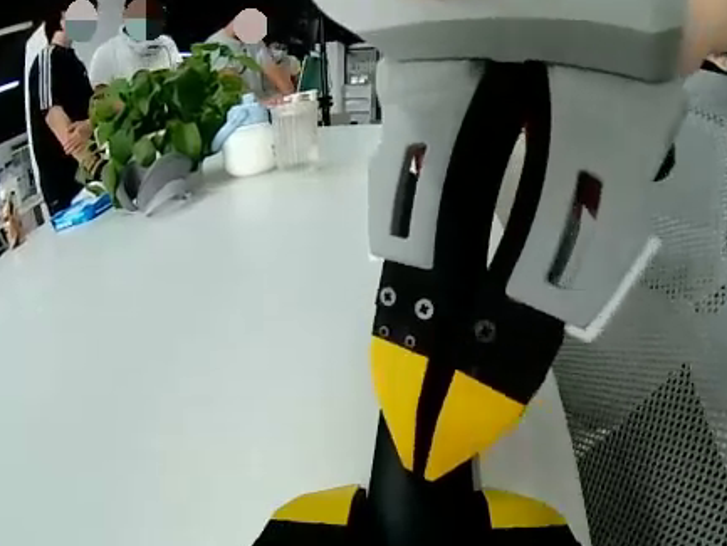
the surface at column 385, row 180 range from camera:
9.5 centimeters.
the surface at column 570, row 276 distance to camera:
6.8 centimeters.
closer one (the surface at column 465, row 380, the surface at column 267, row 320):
The surface at column 465, row 380.
